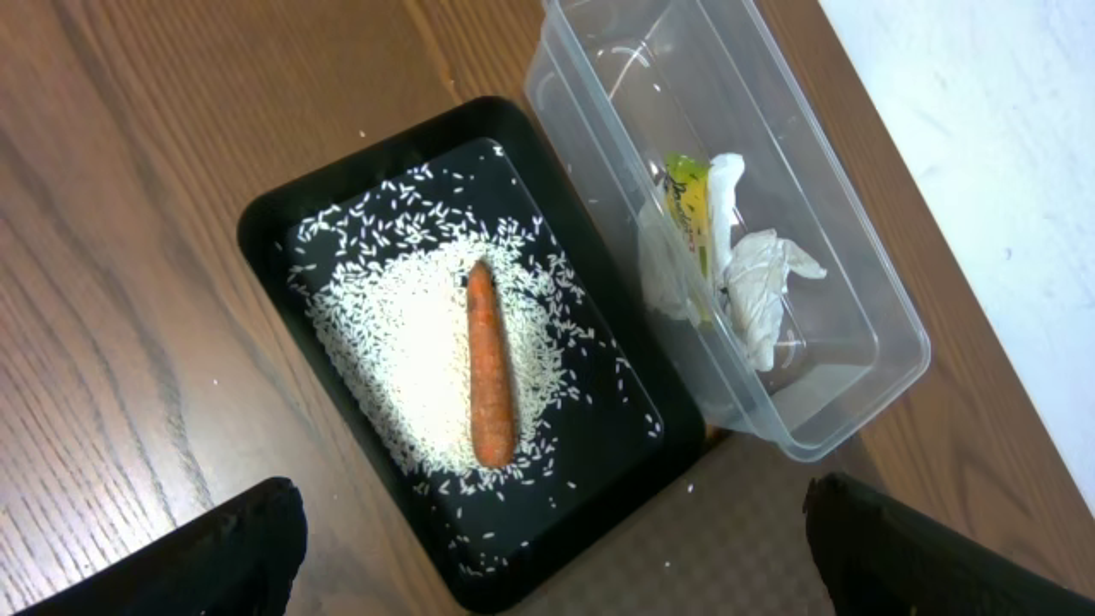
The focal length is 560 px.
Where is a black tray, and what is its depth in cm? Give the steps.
Position in the image: (621, 459)
Edge pixels: (365, 150), (596, 538)
Apparent size = √((596 − 365)² + (538 − 150)²) = 452 px
Physical size ≈ 28.2 cm
Distance from the camera = focal length × physical size / apparent size = 560 × 28.2 / 452 = 34.9 cm
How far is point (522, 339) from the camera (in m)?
0.38
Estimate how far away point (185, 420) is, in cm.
31.7
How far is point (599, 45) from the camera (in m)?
0.42
